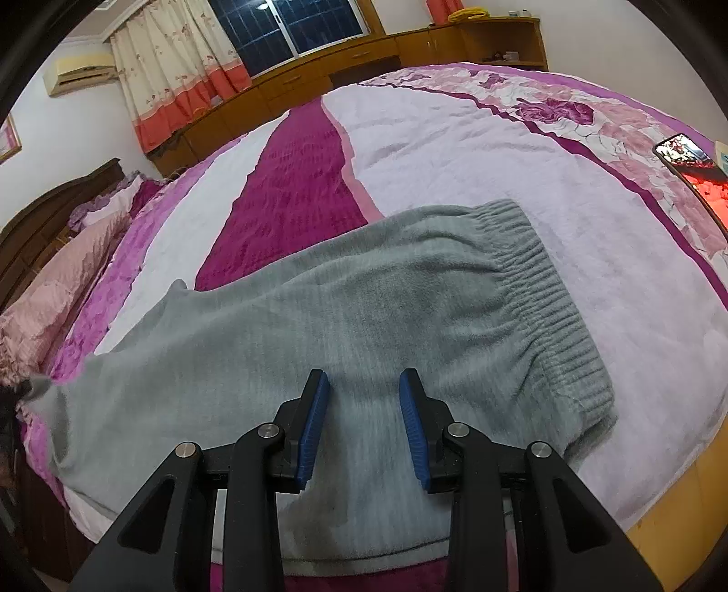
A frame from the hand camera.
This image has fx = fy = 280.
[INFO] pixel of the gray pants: column 319, row 319
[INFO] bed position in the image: column 455, row 150
